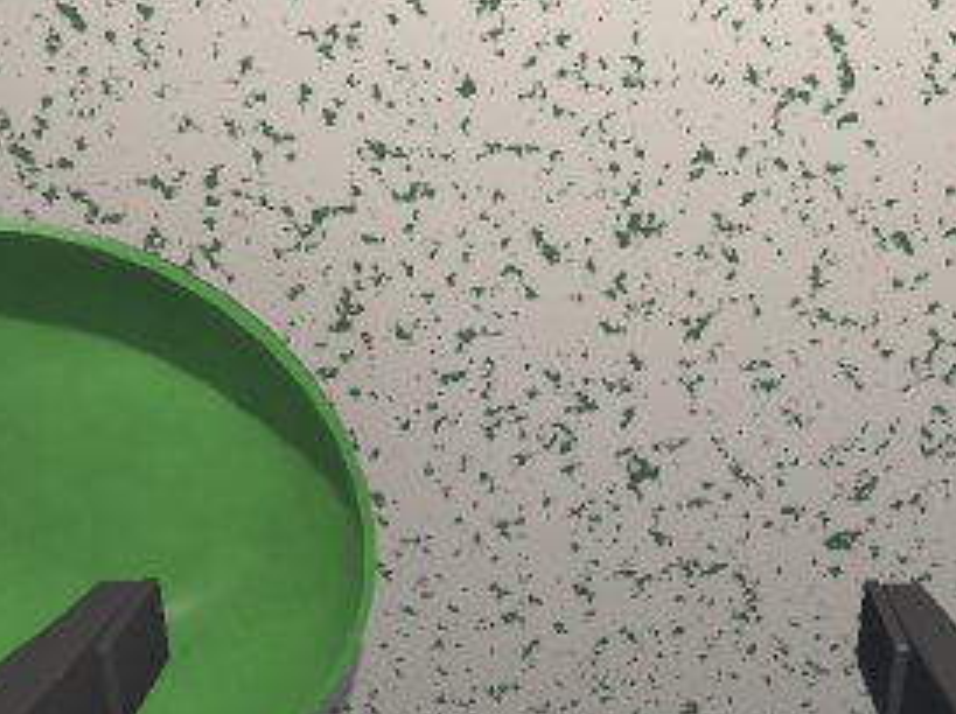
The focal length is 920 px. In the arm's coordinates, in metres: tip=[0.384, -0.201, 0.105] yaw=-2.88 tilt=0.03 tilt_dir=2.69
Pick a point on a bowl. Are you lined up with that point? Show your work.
Bowl: at (22, 477)
Going straight down, the gripper lands at: (535, 317)
Error right in the image ≈ -0.145 m
Error up in the image ≈ -0.048 m
Image right, in the arm's axes = (cos(yaw), sin(yaw)) = (cos(-2.88), sin(-2.88)) = (-0.966, -0.259)
Image up, in the arm's axes = (-sin(yaw), cos(yaw)) = (0.259, -0.966)
Move = error right × image right + error up × image up = -0.145 × (-0.966, -0.259) + (-0.048) × (0.259, -0.966) = (0.128, 0.084) m
Goal = tip + move = (0.384, -0.201) + (0.128, 0.084) = (0.512, -0.117) m
Length of the move = √(0.128² + 0.084²) = 0.153 m
Lined up (within 0.02 m)? 0.153 ≥ 0.02, so no
